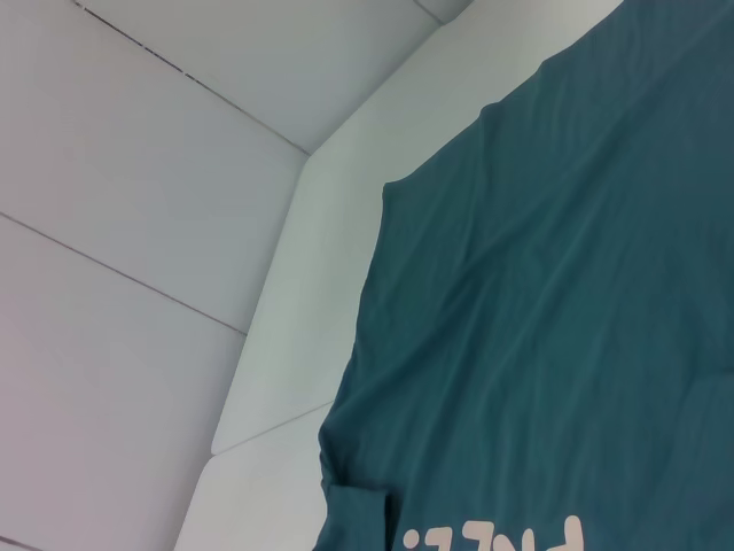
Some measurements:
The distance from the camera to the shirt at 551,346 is 19 inches.
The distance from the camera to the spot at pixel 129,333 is 40 inches.
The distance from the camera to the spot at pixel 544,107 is 25 inches.
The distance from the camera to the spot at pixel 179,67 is 47 inches.
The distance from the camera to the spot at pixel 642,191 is 19 inches.
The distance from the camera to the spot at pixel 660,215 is 18 inches.
